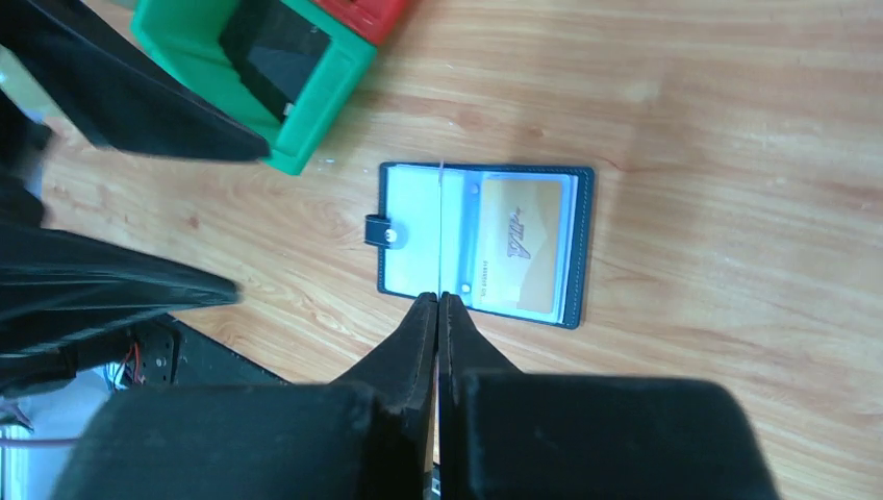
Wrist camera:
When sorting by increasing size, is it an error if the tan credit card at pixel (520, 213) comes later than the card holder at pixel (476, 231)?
yes

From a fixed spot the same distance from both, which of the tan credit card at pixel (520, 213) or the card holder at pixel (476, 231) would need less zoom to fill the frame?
the card holder

